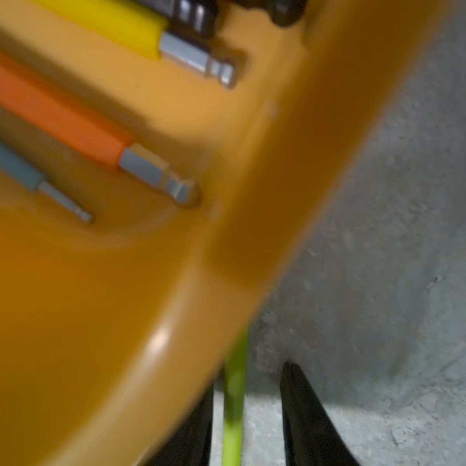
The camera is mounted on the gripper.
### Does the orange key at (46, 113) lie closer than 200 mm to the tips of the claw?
yep

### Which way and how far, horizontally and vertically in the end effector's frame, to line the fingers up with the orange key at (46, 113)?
51 mm left, 83 mm up

